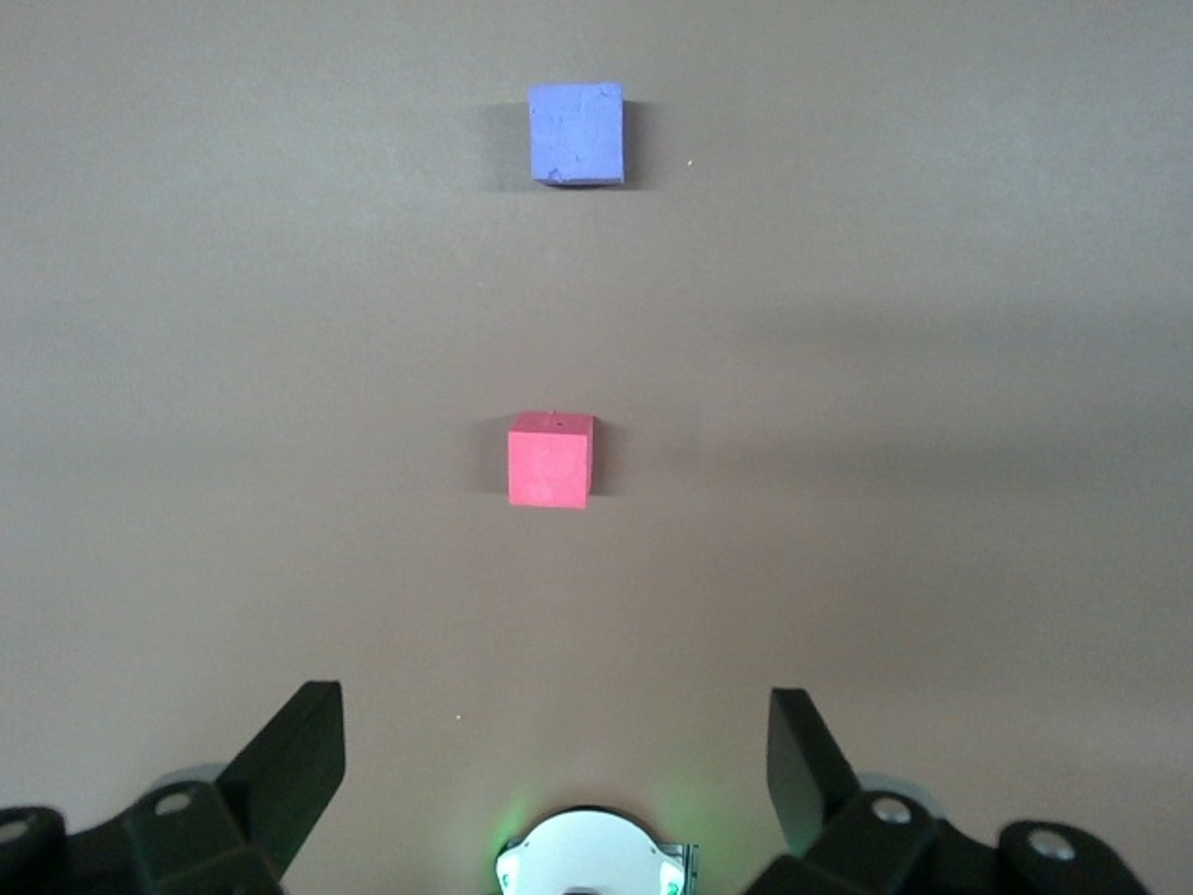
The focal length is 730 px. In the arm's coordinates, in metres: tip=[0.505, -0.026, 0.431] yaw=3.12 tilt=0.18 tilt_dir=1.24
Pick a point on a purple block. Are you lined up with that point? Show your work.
Purple block: at (573, 116)
Going straight down, the gripper lands at: (618, 393)
Offset right in the picture ≈ -0.025 m
Offset up in the picture ≈ 0.197 m
Picture right, in the arm's axes = (cos(yaw), sin(yaw)) = (cos(3.12), sin(3.12)) = (-1.000, 0.022)
Picture up, in the arm's axes = (-sin(yaw), cos(yaw)) = (-0.022, -1.000)
Move = offset right · picture right + offset up · picture up = -0.025 · (-1.000, 0.022) + 0.197 · (-0.022, -1.000) = (0.021, -0.198) m
Target = tip + move = (0.505, -0.026) + (0.021, -0.198) = (0.526, -0.224) m
Length of the move = √(0.021² + (-0.198)²) = 0.199 m
Lined up (within 0.02 m)? 0.199 ≥ 0.02, so no
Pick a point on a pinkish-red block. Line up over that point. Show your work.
Pinkish-red block: at (548, 442)
Going straight down, the gripper lands at: (618, 393)
Offset right in the picture ≈ -0.050 m
Offset up in the picture ≈ -0.027 m
Picture right, in the arm's axes = (cos(yaw), sin(yaw)) = (cos(3.12), sin(3.12)) = (-1.000, 0.022)
Picture up, in the arm's axes = (-sin(yaw), cos(yaw)) = (-0.022, -1.000)
Move = offset right · picture right + offset up · picture up = -0.050 · (-1.000, 0.022) + (-0.027) · (-0.022, -1.000) = (0.051, 0.026) m
Target = tip + move = (0.505, -0.026) + (0.051, 0.026) = (0.556, 0.000) m
Length of the move = √(0.051² + 0.026²) = 0.057 m
Lined up already (within 0.02 m)? 0.057 ≥ 0.02, so no
